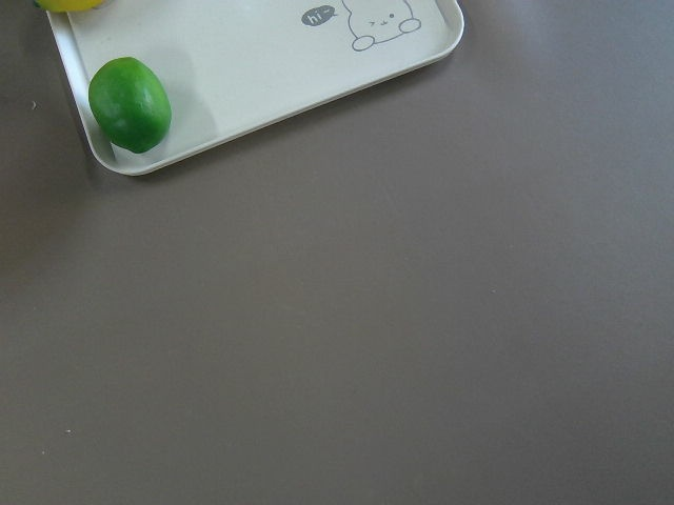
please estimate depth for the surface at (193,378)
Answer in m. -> 0.346 m
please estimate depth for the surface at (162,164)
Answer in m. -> 0.368 m
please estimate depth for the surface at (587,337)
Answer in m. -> 0.347 m
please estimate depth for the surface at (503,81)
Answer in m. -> 0.387 m
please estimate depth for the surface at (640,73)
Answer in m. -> 0.386 m
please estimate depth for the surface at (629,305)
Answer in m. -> 0.351 m
